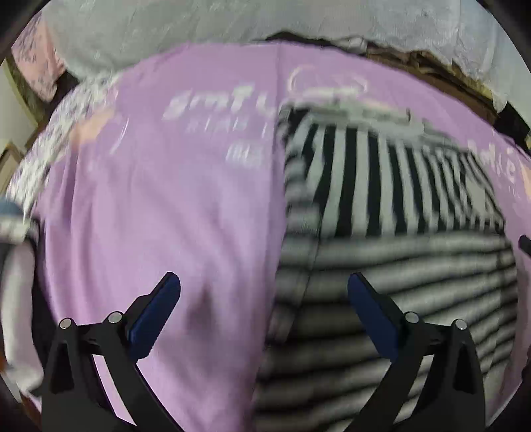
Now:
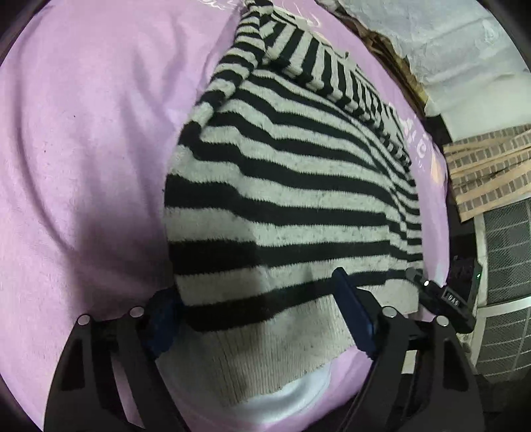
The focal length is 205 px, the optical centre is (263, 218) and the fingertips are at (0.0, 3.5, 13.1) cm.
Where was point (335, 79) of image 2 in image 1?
[409, 195]
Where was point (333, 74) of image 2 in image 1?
[405, 185]
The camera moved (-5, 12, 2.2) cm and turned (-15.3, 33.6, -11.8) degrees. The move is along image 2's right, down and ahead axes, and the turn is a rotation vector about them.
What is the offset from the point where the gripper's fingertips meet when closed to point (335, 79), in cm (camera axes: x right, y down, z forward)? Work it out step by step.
In image 1: (409, 195)
Lens distortion: too large to triangulate
Depth by eye ~ 20.4 cm
Right of the camera ~ 9.1 cm
Down from the camera ~ -17.4 cm
Offset = (right, down, depth) - fingertips = (9.1, -17.4, 20.4) - (0.0, 3.5, 13.1) = (9.1, -20.9, 7.3) cm
Between the fingers? no
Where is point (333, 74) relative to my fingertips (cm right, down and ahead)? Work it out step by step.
In image 1: (405, 185)
Lens distortion: too large to triangulate
Depth by eye ~ 20.6 cm
Right of the camera ~ 9.0 cm
Down from the camera ~ -18.6 cm
Offset = (right, down, depth) - fingertips = (9.0, -18.6, 20.6) - (0.0, 3.5, 13.1) = (9.0, -22.1, 7.5) cm
Between the fingers? no
